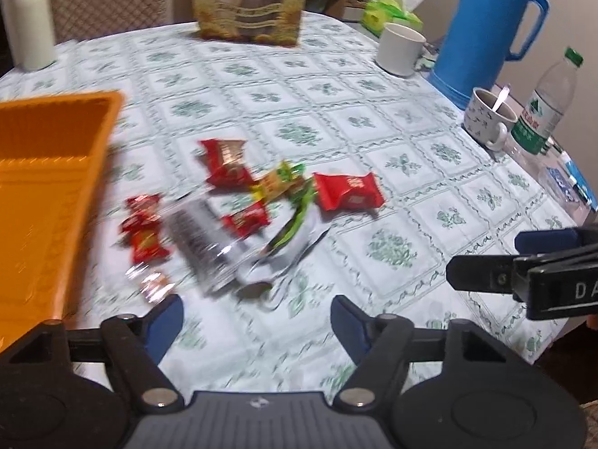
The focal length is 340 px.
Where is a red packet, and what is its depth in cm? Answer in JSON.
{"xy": [347, 197], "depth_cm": 30.3}
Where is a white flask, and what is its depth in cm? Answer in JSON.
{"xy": [31, 19], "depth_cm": 38.2}
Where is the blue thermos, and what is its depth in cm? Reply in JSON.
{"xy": [487, 19], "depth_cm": 39.4}
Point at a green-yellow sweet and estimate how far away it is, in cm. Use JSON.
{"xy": [281, 179], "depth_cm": 30.7}
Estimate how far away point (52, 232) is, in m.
0.262
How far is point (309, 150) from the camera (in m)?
0.370
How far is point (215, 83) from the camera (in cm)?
44.4
